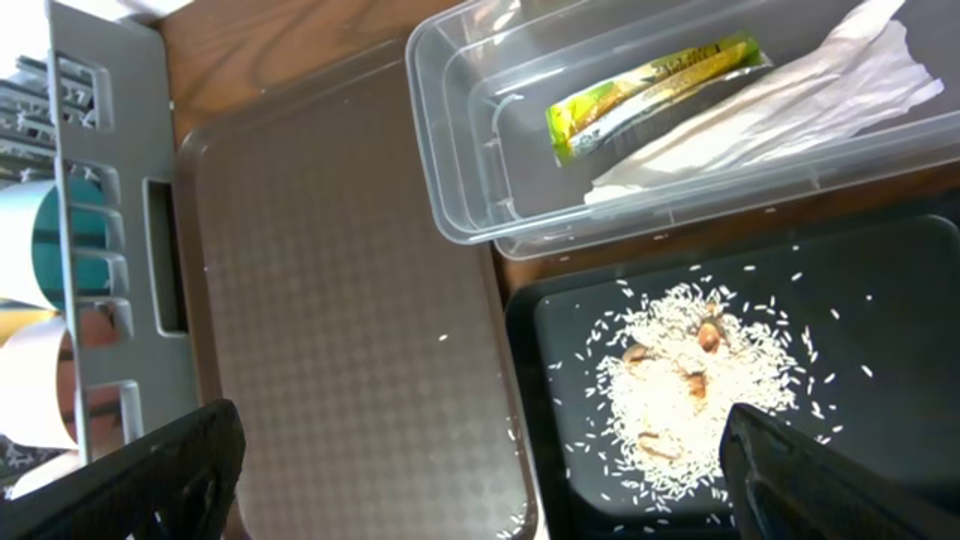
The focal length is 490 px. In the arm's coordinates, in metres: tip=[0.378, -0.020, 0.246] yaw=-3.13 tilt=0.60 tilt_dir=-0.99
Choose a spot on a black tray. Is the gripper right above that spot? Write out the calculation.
Black tray: at (885, 254)
Going straight down, the gripper lands at: (604, 342)
Gap right in the picture ≈ 0.158 m
Gap up in the picture ≈ 0.056 m
Picture right, in the arm's axes = (cos(yaw), sin(yaw)) = (cos(-3.13), sin(-3.13)) = (-1.000, -0.012)
Picture up, in the arm's axes = (-sin(yaw), cos(yaw)) = (0.012, -1.000)
Move = gap right × picture right + gap up × picture up = 0.158 × (-1.000, -0.012) + 0.056 × (0.012, -1.000) = (-0.157, -0.058) m
Target = tip + move = (0.378, -0.020) + (-0.157, -0.058) = (0.221, -0.078) m
Distance to move = √((-0.157)² + (-0.058)²) = 0.167 m
Lined up (within 0.02 m)? 0.167 ≥ 0.02, so no
